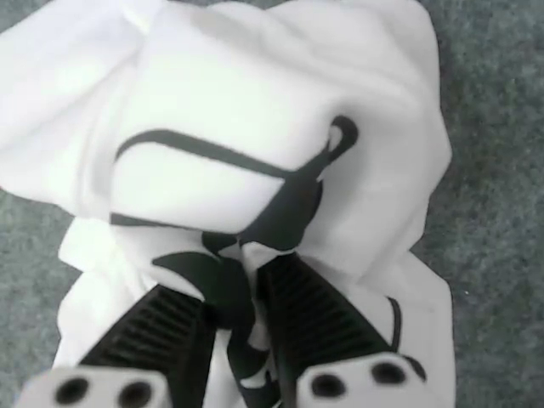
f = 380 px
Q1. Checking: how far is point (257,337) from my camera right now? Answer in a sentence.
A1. From the viewpoint of this photo, point (257,337) is 115 mm away.

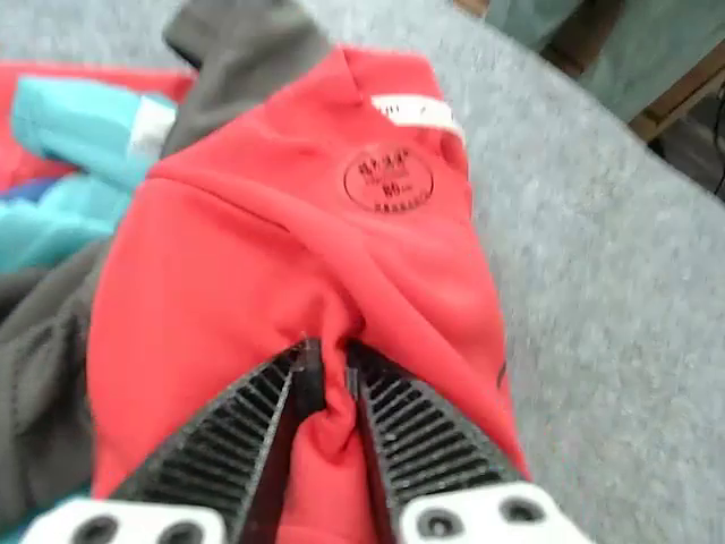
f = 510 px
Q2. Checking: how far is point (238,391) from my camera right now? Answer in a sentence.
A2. From the viewpoint of this photo, point (238,391) is 109 mm away.

